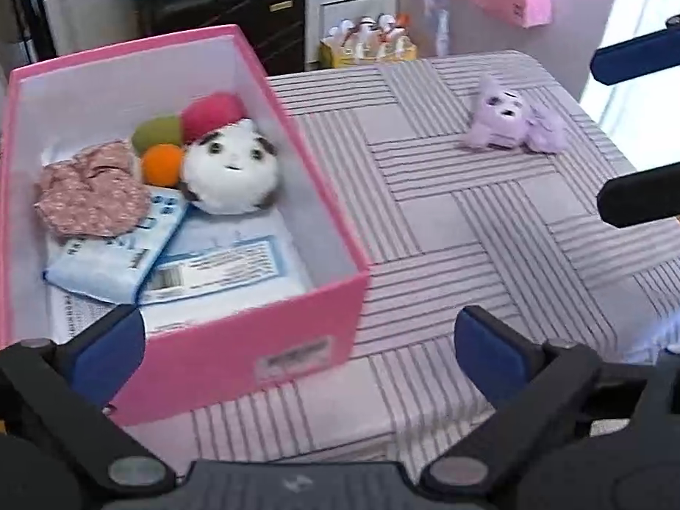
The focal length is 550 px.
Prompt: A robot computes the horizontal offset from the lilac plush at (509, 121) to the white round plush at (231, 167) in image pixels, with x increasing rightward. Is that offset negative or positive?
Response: Negative.

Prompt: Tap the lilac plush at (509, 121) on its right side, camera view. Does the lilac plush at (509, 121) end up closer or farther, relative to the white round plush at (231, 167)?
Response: Closer.

